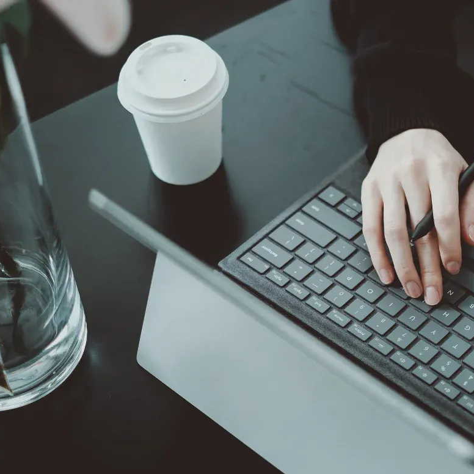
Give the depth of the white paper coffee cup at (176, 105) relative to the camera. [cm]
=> I'd estimate 75.3 cm.
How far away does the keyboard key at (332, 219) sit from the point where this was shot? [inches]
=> 31.0 in.
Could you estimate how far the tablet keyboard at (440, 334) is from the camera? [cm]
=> It's roughly 72.1 cm from the lens.
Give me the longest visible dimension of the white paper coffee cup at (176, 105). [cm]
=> That's around 10.3 cm.
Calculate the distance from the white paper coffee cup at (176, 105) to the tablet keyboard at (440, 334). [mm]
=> 234 mm
